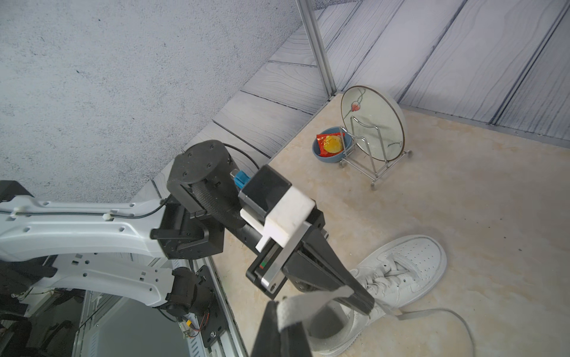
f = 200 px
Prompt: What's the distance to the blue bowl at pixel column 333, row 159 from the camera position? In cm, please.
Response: about 55.8 cm

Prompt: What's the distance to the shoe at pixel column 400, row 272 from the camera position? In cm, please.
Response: about 31.6 cm

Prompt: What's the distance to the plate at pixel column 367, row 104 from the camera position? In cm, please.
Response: about 42.0 cm

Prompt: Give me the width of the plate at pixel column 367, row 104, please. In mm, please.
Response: about 167 mm

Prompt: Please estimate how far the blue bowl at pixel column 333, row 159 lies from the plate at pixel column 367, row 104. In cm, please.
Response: about 16.7 cm

